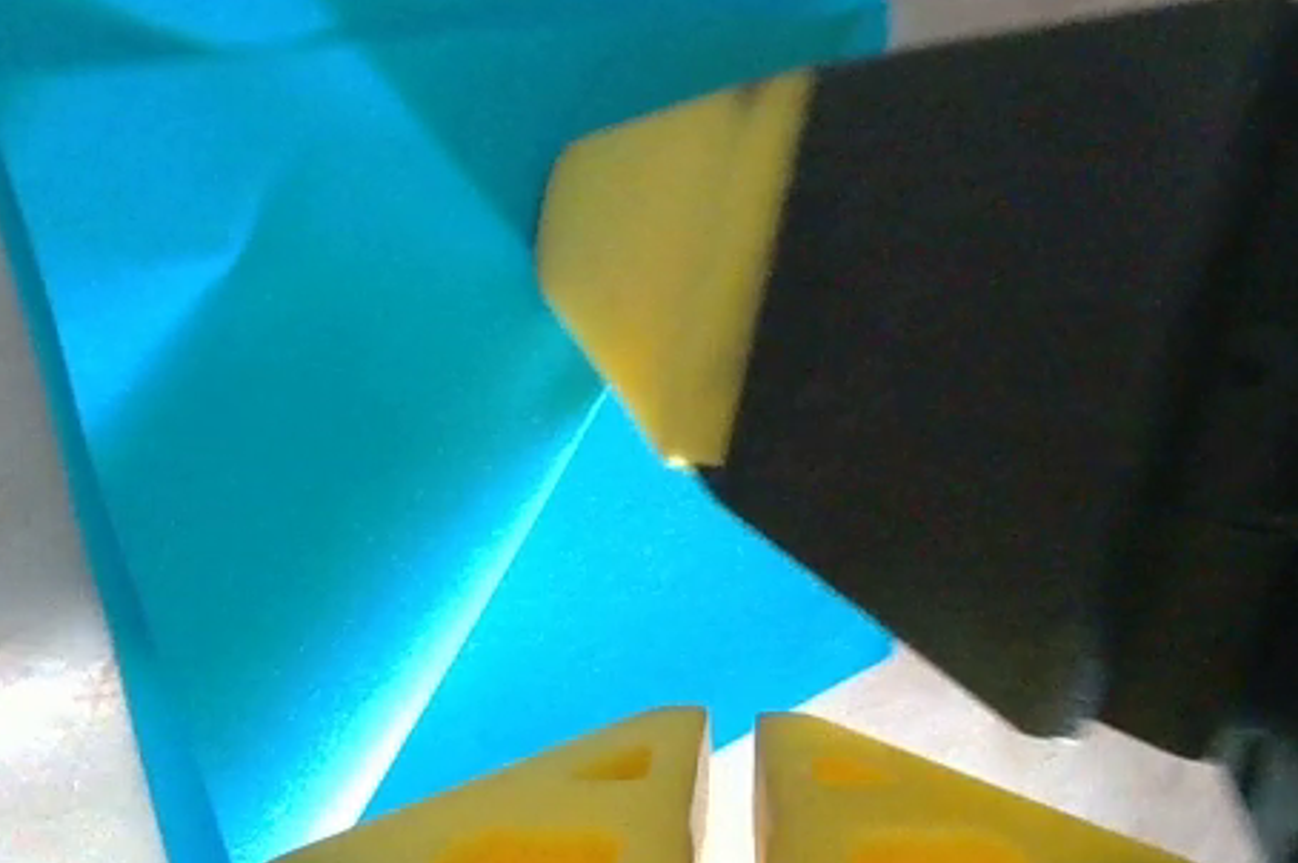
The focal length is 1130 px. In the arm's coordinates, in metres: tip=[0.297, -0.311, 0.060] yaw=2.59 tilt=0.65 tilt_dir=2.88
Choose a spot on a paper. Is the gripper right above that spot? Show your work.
Paper: at (341, 232)
Going straight down, the gripper lands at: (502, 566)
Gap right in the image ≈ -0.015 m
Gap up in the image ≈ 0.040 m
Image right, in the arm's axes = (cos(yaw), sin(yaw)) = (cos(2.59), sin(2.59)) = (-0.852, 0.524)
Image up, in the arm's axes = (-sin(yaw), cos(yaw)) = (-0.524, -0.852)
Move = gap right * image right + gap up * image up = -0.015 * (-0.852, 0.524) + 0.040 * (-0.524, -0.852) = (-0.008, -0.042) m
Target = tip + move = (0.297, -0.311) + (-0.008, -0.042) = (0.289, -0.353) m
Distance to move = sqrt((-0.008)^2 + (-0.042)^2) = 0.043 m
Lined up (within 0.02 m)? 0.043 >= 0.02, so no
